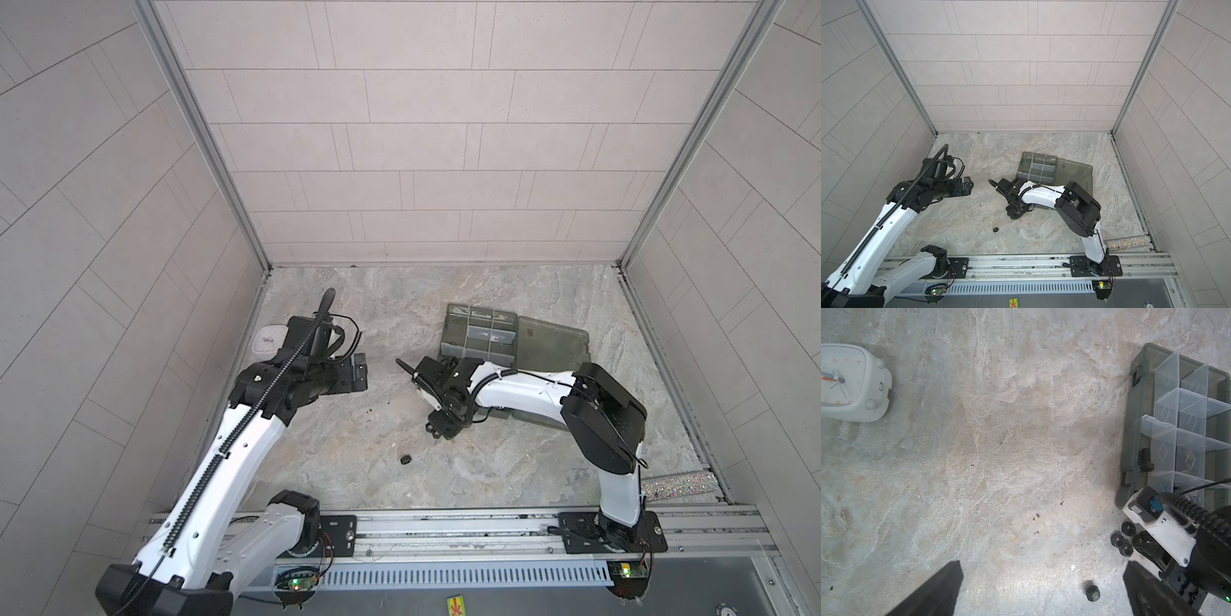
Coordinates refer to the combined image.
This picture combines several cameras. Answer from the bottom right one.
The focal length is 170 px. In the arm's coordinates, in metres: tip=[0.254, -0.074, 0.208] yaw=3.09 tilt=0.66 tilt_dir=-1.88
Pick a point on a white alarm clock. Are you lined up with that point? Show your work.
White alarm clock: pixel (842, 383)
Going straight down, the gripper lands at: (1018, 523)
Offset right in the image ≈ -0.243 m
Offset up in the image ≈ 0.185 m
Image right, in the arm's axes = (cos(yaw), sin(yaw)) = (cos(3.09), sin(3.09)) = (-0.999, 0.052)
Image up, in the arm's axes = (-sin(yaw), cos(yaw)) = (-0.052, -0.999)
Move = offset right * image right + offset up * image up = -0.243 * (-0.999, 0.052) + 0.185 * (-0.052, -0.999) = (0.233, -0.197) m
Target = tip + move = (0.254, -0.074) + (0.233, -0.197) = (0.487, -0.271) m
Length of the move = sqrt(0.233^2 + (-0.197)^2) = 0.305 m
Lined up (within 0.02 m)? 0.305 >= 0.02, so no
